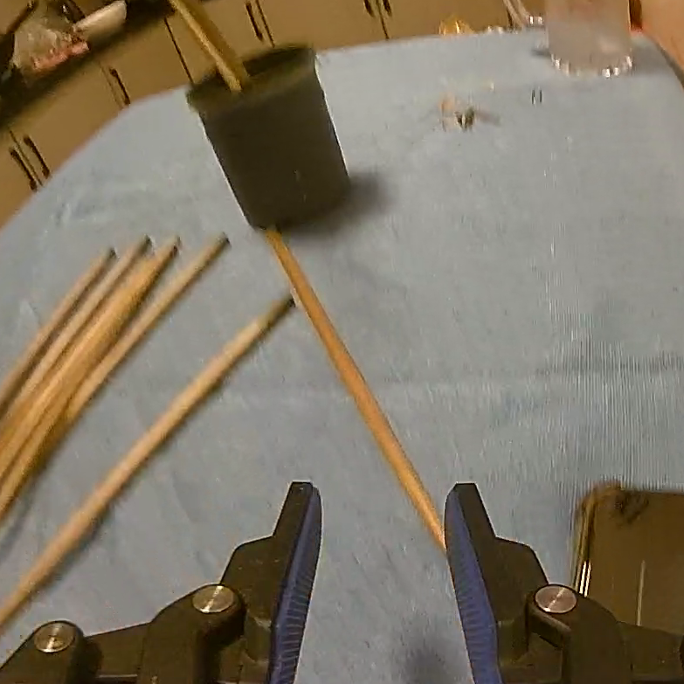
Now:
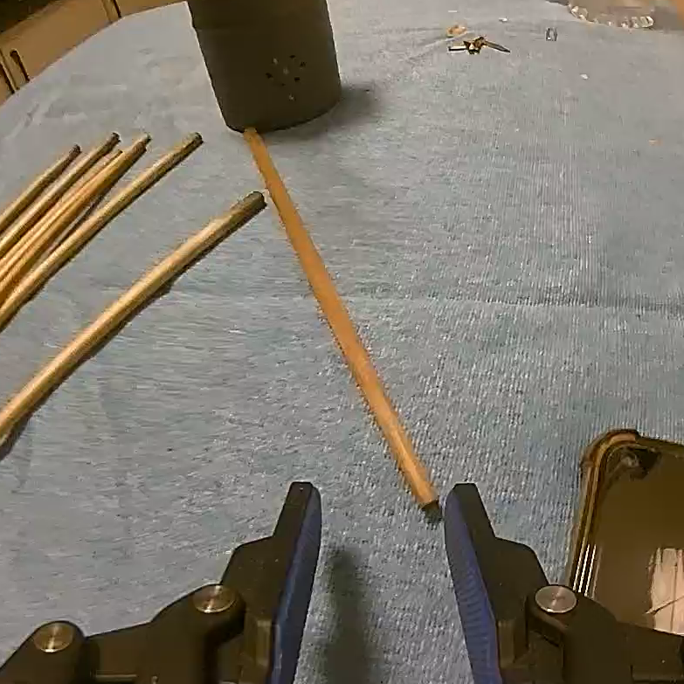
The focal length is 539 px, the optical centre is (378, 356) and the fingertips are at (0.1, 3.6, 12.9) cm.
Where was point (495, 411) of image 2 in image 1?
[504, 477]
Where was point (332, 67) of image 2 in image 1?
[338, 165]
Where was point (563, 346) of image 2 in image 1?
[558, 412]
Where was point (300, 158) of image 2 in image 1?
[319, 254]
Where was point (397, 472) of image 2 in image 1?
[429, 538]
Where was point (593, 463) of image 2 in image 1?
[584, 515]
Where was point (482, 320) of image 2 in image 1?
[489, 396]
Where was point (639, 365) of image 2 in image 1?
[625, 422]
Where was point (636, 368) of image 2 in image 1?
[622, 424]
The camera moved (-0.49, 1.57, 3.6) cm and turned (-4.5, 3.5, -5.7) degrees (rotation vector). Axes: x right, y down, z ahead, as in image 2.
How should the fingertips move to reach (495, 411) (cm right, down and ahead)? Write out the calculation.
Match in image 1: (504, 477)
Lens distortion: small
Without the rotation = (504, 477) rotated by (4.5, -3.5, 5.7) degrees = (458, 442)
Shift in x = 458 − 495 = -37 px
Pixels from centre = 458 − 378 = 80 px
Depth = (focal length × move right − pixels from centre × move ahead) ÷ shift = (539 × (-0.49) − 80 × 3.6) ÷ (-37) = (-264.11 − 288) ÷ (-37) = -552.11 ÷ (-37) = 14.9 cm
Right of the camera = (x − centre x) × depth ÷ focal length = (495 − 378) × 14.9 ÷ 539 = 3.2 cm
Down from the camera = (y − centre y) × depth ÷ focal length = (411 − 356) × 14.9 ÷ 539 = 1.5 cm
From the fingertips = (right, down, depth) − fingertips = (3.2, 1.5, 14.9) − (0.1, 3.6, 12.9) = (3.1, -2.1, 2.0) cm
Between the fingers? no
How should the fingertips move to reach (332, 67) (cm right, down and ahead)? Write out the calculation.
Match in image 1: (338, 165)
Lens distortion: too large to triangulate
Depth by eye ≈ 27.6 cm
Right of the camera ≈ -2.6 cm
Down from the camera ≈ -16.6 cm
From the fingertips = (right, down, depth) − fingertips = (-2.6, -16.6, 27.6) − (0.1, 3.6, 12.9) = (-2.7, -20.2, 14.7) cm
Between the fingers? no
